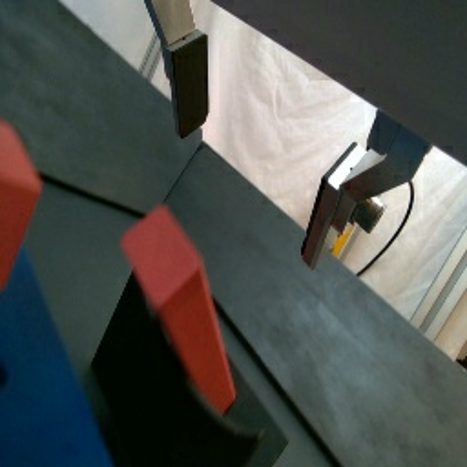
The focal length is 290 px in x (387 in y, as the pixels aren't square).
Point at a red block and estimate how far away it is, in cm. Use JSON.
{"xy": [166, 263], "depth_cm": 13.4}
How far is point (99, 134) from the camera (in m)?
0.45
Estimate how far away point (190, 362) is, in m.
0.16
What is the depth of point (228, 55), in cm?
75.5
